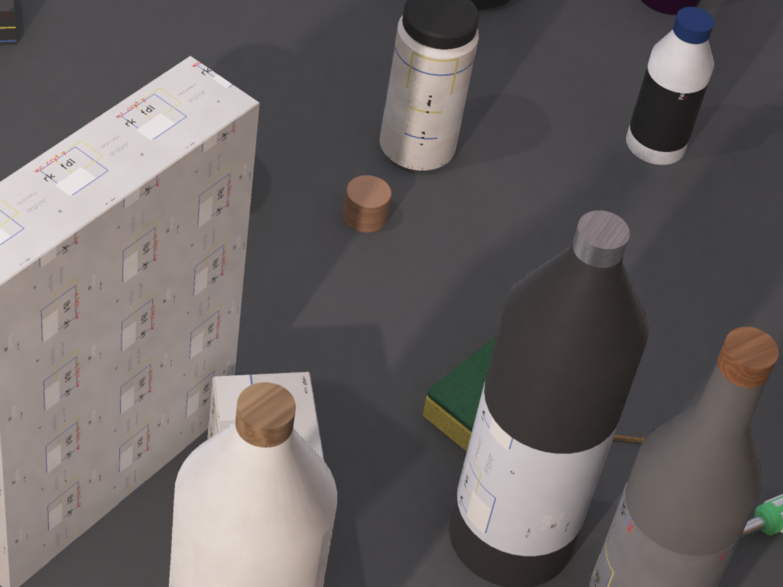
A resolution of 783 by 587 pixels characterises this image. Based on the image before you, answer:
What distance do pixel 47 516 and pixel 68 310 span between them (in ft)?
0.613

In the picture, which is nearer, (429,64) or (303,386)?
(303,386)

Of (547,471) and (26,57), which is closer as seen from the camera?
(547,471)

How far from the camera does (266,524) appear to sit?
0.961 meters

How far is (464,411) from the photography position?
4.293 ft

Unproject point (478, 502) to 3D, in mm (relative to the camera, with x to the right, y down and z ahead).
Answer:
(57, 137, 1207)

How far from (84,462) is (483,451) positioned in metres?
0.255

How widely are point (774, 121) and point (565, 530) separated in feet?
1.764

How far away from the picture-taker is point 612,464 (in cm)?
133.2

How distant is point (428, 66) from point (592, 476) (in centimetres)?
38.8

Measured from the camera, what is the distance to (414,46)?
1409 millimetres

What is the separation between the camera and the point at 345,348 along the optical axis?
1.373 meters

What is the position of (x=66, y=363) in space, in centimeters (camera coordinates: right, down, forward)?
(-19.2, 4.1, 108.7)

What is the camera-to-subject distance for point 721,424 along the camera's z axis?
1046 mm

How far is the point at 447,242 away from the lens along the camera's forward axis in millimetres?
1456

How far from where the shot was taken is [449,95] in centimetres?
144.0

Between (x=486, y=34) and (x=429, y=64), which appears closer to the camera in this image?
(x=429, y=64)
